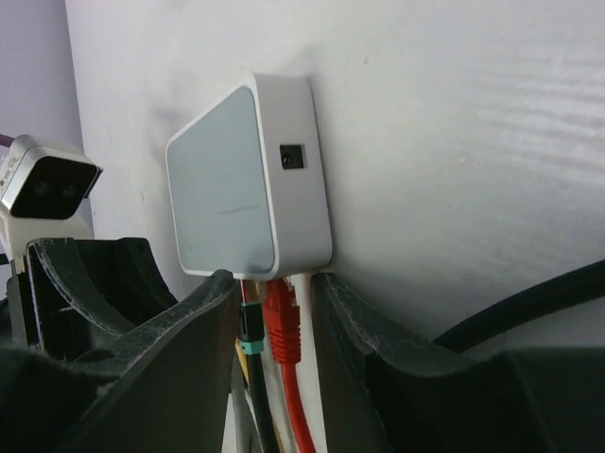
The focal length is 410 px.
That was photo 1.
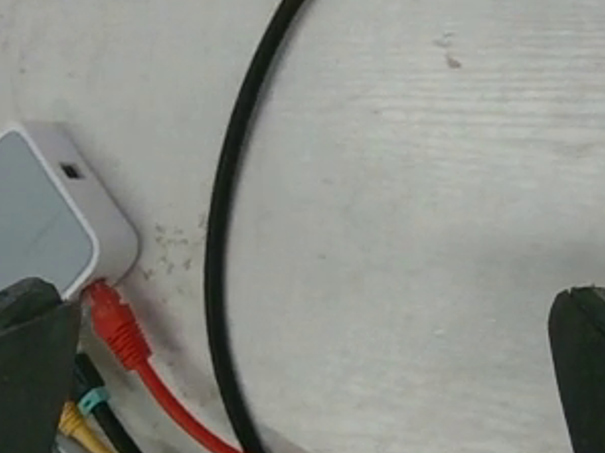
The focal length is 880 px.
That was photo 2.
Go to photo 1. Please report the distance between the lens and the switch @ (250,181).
I'd say 13.9 centimetres.
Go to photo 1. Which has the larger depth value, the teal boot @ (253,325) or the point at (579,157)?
I'd go with the teal boot @ (253,325).
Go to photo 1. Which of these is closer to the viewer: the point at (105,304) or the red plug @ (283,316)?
I'd say the red plug @ (283,316).
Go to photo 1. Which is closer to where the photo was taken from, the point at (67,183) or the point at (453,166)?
That would be the point at (453,166).
